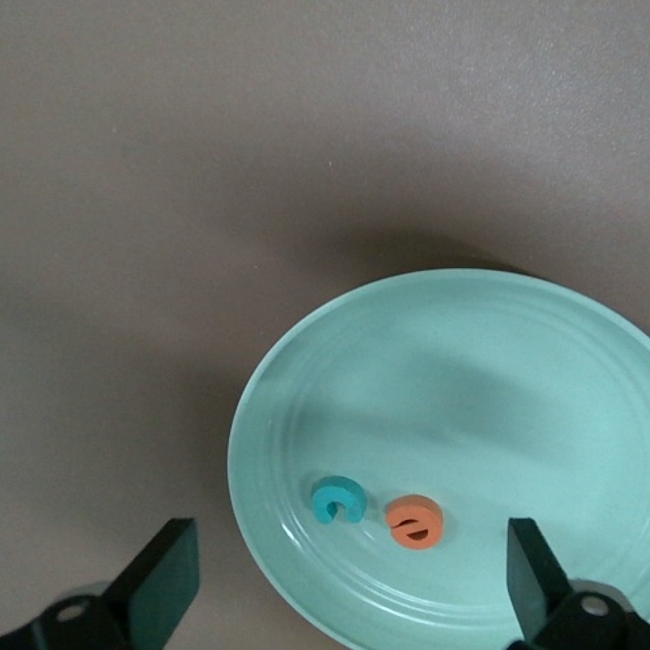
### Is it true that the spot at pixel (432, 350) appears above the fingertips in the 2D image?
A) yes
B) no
A

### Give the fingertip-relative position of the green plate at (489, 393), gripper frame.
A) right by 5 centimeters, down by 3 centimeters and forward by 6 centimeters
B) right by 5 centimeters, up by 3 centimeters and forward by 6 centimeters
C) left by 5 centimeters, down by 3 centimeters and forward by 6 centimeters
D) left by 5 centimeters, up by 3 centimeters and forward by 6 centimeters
B

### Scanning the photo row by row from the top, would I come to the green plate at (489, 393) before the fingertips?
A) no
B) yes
B

